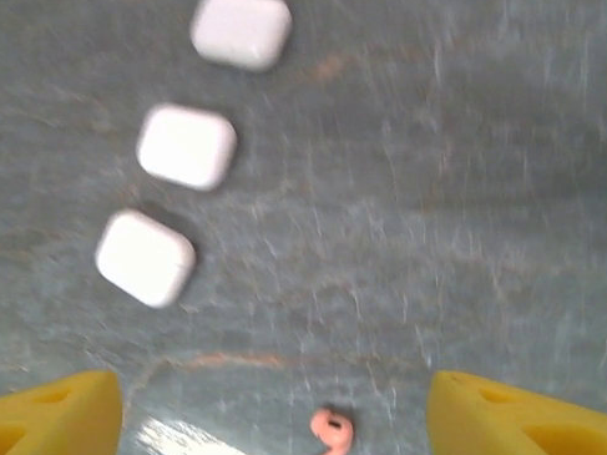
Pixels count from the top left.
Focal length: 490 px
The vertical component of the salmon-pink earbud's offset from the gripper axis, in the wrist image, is 12.6 cm down.
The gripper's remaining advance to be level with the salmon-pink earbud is 9.7 cm.
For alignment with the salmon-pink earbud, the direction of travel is right.
